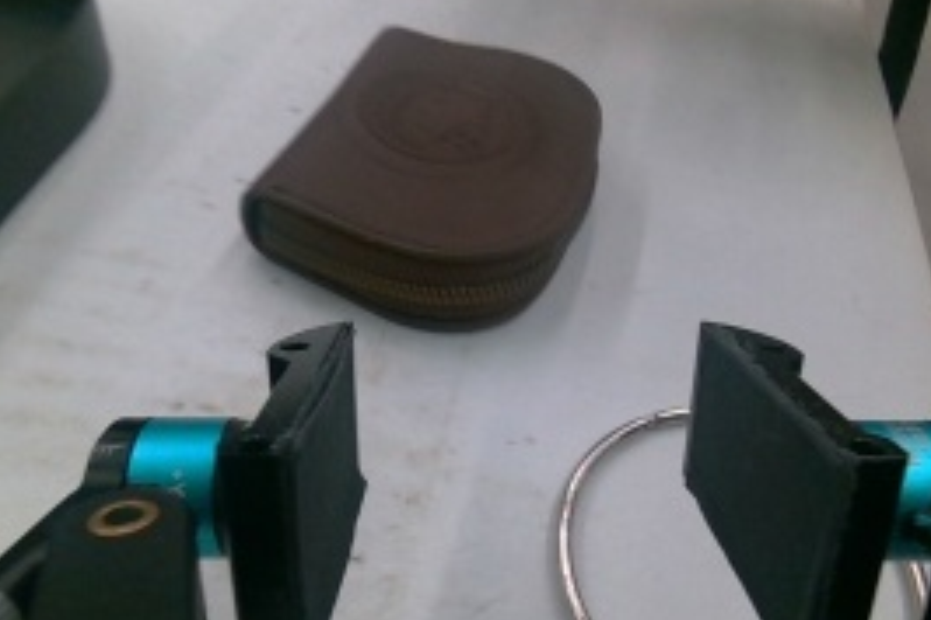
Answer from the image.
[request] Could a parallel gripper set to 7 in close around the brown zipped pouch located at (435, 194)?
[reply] Yes
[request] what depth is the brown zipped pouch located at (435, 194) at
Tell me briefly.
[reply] From the lens, the brown zipped pouch located at (435, 194) is about 20.2 cm away.
